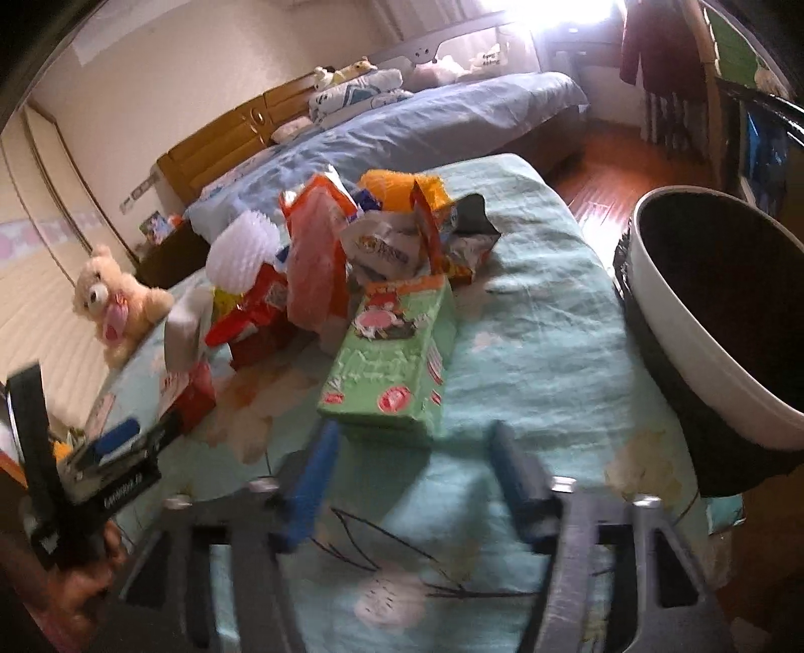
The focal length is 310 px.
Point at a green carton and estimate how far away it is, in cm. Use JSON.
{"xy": [383, 389], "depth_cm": 12.8}
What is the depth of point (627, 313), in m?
0.136
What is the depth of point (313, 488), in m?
0.084
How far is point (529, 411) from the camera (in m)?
0.131
